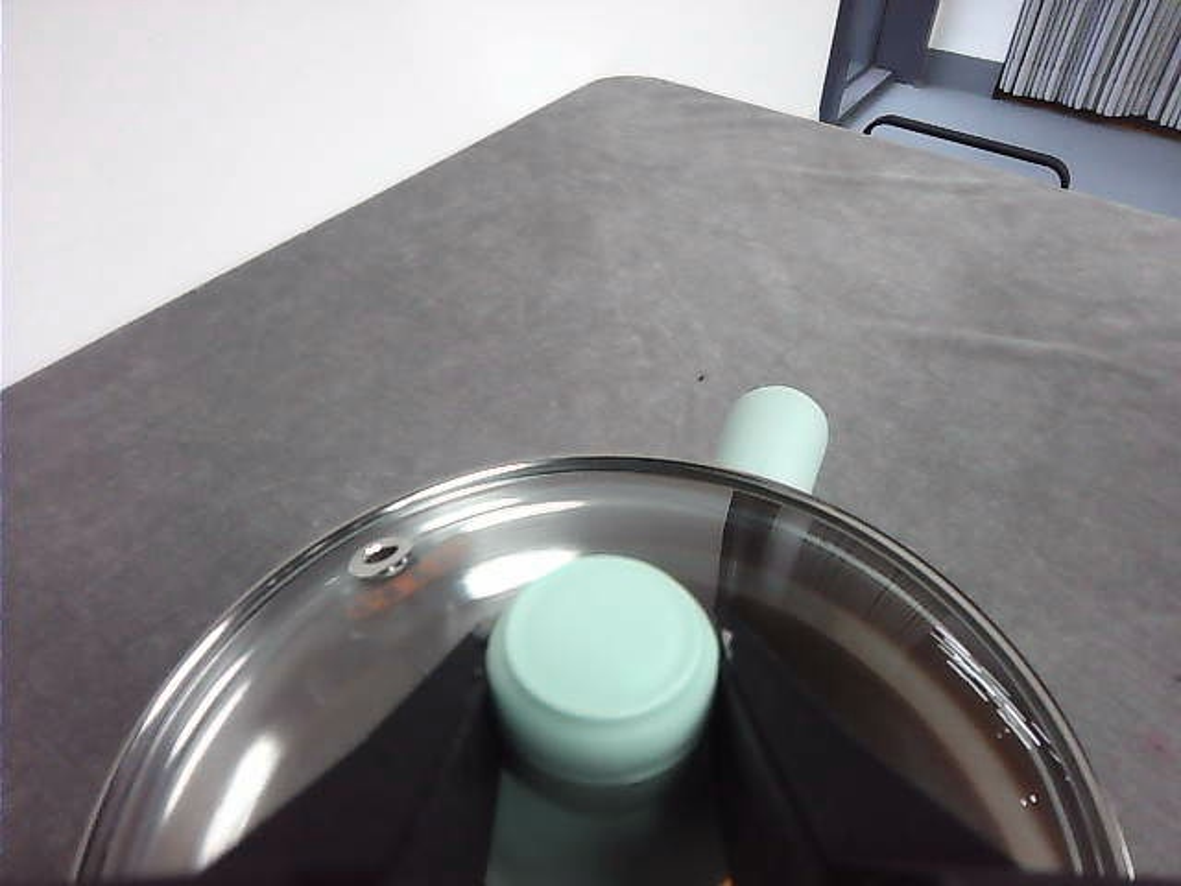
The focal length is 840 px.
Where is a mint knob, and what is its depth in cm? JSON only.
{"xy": [600, 665], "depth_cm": 10.4}
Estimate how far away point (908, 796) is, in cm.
7.6
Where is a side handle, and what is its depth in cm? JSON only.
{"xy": [774, 438], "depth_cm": 24.6}
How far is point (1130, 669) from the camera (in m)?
0.338
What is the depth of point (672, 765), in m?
0.103
